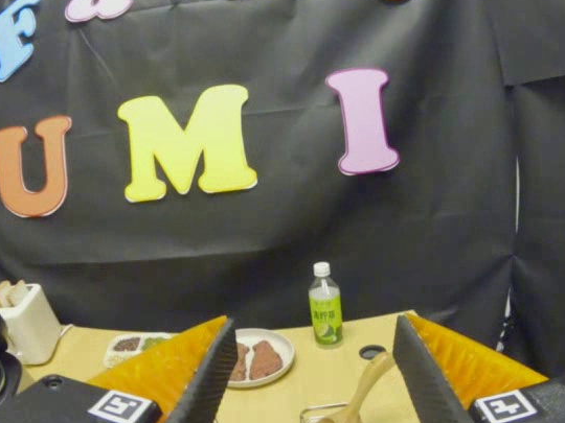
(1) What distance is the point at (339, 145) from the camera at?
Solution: 33.1 inches
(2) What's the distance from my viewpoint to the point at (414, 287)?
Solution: 35.2 inches
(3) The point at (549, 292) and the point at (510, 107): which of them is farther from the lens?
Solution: the point at (510, 107)
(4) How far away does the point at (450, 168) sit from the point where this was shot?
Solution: 33.1 inches
